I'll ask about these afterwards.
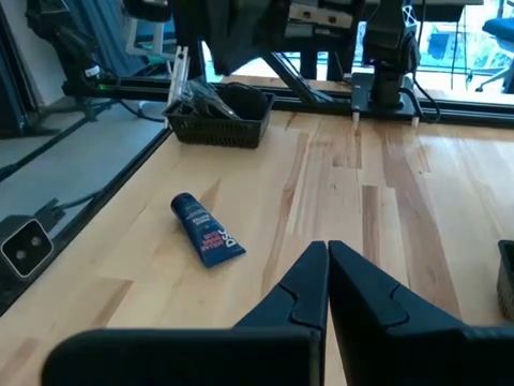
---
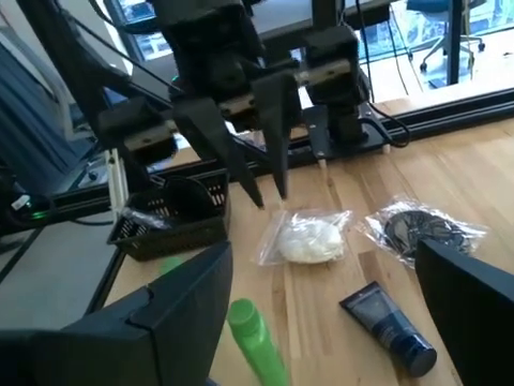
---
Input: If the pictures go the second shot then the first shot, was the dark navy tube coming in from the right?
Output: yes
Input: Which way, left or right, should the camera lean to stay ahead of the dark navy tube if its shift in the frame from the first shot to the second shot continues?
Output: right
